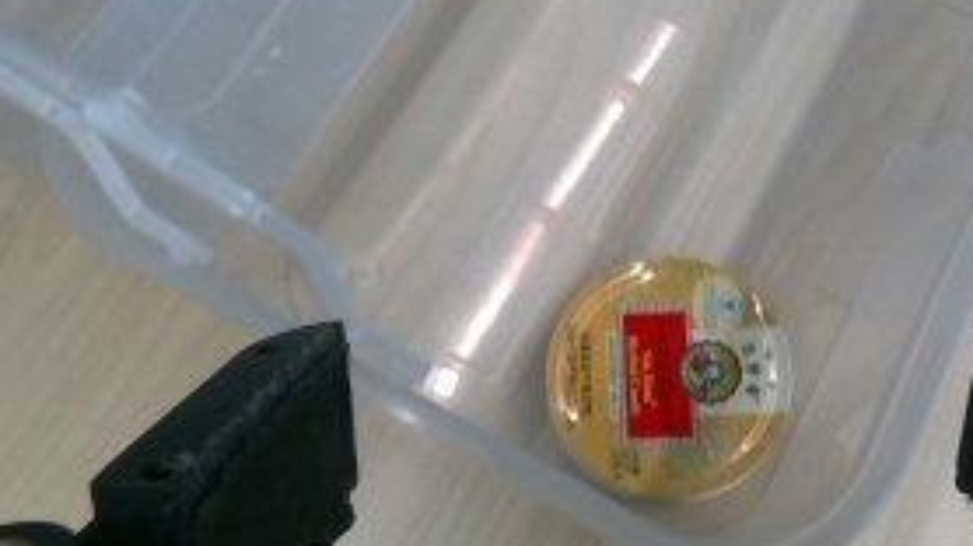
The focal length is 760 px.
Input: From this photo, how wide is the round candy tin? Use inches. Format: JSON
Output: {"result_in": 2.7}
